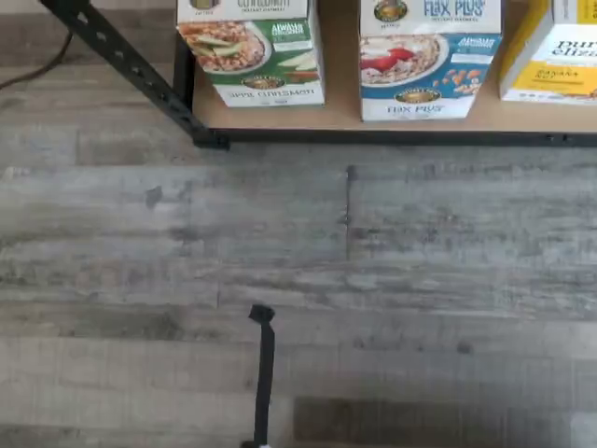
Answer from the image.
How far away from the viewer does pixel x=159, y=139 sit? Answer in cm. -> About 82.0 centimeters
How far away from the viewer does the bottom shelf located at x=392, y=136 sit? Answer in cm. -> About 73.6 centimeters
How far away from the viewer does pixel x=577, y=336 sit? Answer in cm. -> About 71.9 centimeters
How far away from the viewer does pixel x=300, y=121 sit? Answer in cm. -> About 71.3 centimeters
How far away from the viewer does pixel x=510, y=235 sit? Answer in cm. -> About 74.2 centimeters
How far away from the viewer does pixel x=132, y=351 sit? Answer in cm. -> About 79.3 centimeters
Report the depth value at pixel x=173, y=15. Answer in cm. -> About 83.5 centimeters
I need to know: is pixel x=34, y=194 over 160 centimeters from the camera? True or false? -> False
